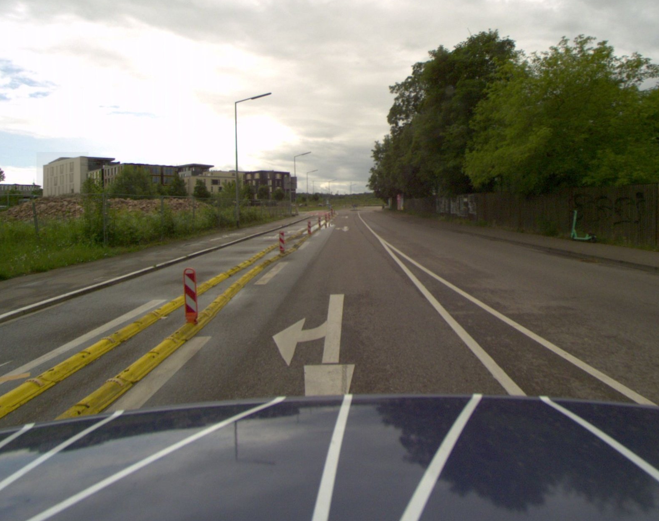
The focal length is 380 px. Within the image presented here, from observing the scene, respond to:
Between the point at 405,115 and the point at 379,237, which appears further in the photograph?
the point at 405,115

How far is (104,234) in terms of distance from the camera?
1287cm

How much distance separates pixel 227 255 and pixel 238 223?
13.4m

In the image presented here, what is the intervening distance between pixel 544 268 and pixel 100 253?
42.3ft

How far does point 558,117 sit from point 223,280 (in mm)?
15519

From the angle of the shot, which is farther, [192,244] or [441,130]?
[441,130]

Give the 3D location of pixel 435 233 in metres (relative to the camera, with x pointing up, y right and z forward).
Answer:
(1.53, 5.93, 20.83)

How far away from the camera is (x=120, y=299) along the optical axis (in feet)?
25.3

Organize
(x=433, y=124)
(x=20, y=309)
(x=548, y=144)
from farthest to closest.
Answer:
(x=433, y=124) > (x=548, y=144) > (x=20, y=309)

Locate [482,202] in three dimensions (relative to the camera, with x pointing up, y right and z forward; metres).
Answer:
(3.60, 9.64, 23.11)

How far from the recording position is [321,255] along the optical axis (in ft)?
41.7

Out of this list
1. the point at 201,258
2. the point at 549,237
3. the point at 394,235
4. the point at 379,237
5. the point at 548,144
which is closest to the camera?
the point at 201,258

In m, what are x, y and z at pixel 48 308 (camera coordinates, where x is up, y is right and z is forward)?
(-0.76, -4.71, 6.90)

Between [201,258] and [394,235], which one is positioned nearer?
[201,258]

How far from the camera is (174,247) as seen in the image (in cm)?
1572

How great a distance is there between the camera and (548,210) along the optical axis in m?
16.4

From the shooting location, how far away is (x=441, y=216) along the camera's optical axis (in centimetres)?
3078

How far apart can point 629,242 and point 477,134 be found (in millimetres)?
10477

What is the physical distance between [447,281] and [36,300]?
7.87 m

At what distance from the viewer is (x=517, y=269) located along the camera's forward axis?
982 cm

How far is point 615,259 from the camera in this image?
1057 centimetres

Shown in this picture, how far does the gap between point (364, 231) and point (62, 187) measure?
6412 centimetres

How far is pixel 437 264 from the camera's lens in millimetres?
10444
